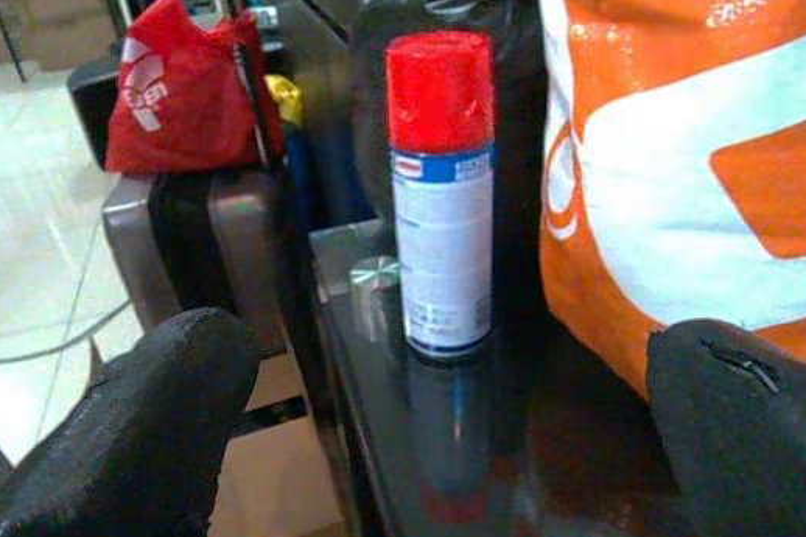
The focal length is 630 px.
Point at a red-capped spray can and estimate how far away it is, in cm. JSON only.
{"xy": [441, 192], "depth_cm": 35.3}
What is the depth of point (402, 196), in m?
0.37
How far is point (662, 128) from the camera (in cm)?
25.9
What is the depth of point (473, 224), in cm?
37.0
